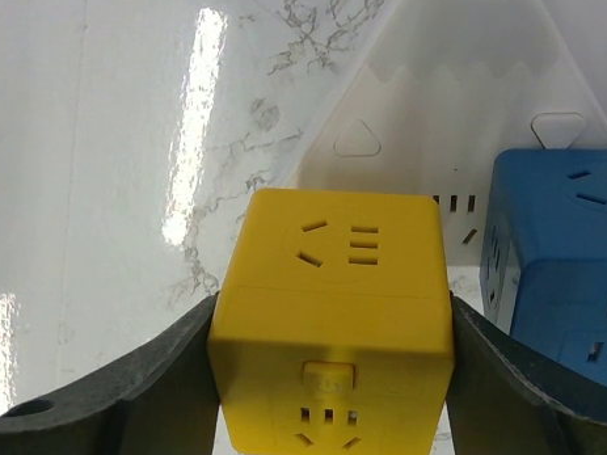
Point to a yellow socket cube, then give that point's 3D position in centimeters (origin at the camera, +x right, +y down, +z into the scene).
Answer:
(336, 341), at (0.8, 2.6, 11.7)

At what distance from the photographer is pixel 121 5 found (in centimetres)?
21.1

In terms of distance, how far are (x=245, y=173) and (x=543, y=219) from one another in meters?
0.132

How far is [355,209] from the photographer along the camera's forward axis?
0.152 metres

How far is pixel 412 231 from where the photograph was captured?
144mm

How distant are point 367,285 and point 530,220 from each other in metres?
0.047

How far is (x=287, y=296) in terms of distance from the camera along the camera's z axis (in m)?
0.128

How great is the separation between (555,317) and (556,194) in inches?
1.41

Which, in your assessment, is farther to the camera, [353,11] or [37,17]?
[37,17]

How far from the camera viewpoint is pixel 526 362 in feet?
0.301

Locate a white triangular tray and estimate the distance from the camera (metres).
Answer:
(447,79), 0.159 metres

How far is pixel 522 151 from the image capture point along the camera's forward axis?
16.3 centimetres

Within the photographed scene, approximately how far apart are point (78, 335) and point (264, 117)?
15.6 centimetres

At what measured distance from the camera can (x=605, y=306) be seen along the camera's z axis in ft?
0.403

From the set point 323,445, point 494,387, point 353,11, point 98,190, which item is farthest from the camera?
point 98,190

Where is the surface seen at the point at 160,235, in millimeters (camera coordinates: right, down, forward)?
(-67, 4, 245)

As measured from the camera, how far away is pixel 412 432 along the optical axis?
0.439 ft

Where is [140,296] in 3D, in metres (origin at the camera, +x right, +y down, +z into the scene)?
(-0.080, 0.035, 0.260)
